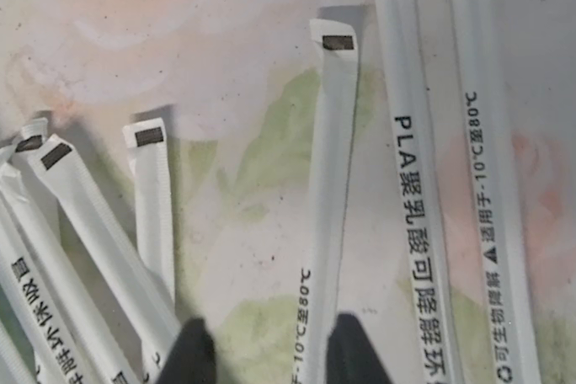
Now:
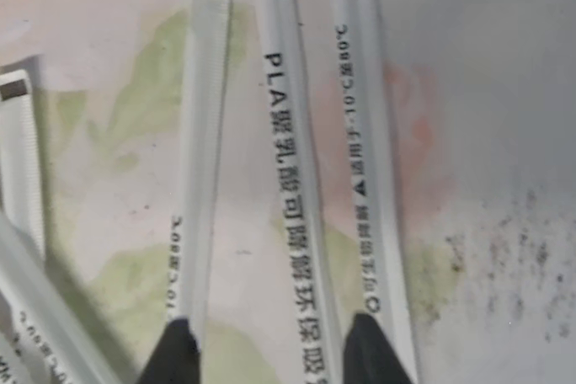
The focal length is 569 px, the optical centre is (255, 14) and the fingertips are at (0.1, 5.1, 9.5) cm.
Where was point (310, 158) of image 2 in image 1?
[438, 221]
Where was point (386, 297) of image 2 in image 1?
[518, 368]
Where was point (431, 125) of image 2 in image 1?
[560, 194]
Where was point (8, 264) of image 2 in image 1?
[143, 305]
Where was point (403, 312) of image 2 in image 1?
out of view
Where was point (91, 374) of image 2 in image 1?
out of view
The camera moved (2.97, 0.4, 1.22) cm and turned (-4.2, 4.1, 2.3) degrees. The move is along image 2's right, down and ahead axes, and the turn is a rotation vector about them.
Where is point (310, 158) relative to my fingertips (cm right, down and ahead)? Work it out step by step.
Match in image 1: (438, 221)
Lens distortion: small
Corrected for the turn = (438, 221) rotated by (4.2, -4.1, -2.3) degrees = (397, 165)
Disparity in x = 397 - 310 = 87 px
Pixels from centre = 397 - 255 = 142 px
Depth = (focal length · move right - pixels from centre · move ahead) / disparity = (569 · 2.97 - 142 · 1.22) / 87 = (1689.93 - 173.24) / 87 = 1516.69 / 87 = 17.4 cm
Right of the camera ≈ 1.7 cm
Down from the camera ≈ 4.1 cm
From the fingertips = (right, down, depth) - fingertips = (1.7, 4.1, 17.4) - (0.1, 5.1, 9.5) = (1.6, -1.0, 7.9) cm
Between the fingers? no
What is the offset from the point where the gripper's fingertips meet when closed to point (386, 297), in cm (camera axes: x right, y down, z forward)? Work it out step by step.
Match in image 1: (518, 368)
Lens distortion: small
Corrected for the turn = (518, 368) rotated by (4.2, -4.1, -2.3) degrees = (473, 294)
Disparity in x = 473 - 386 = 87 px
Pixels from centre = 473 - 255 = 218 px
Depth = (focal length · move right - pixels from centre · move ahead) / disparity = (569 · 2.97 - 218 · 1.22) / 87 = (1689.93 - 265.96) / 87 = 1423.97 / 87 = 16.4 cm
Right of the camera ≈ 3.8 cm
Down from the camera ≈ 7.6 cm
From the fingertips = (right, down, depth) - fingertips = (3.8, 7.6, 16.4) - (0.1, 5.1, 9.5) = (3.7, 2.5, 6.9) cm
Between the fingers? no
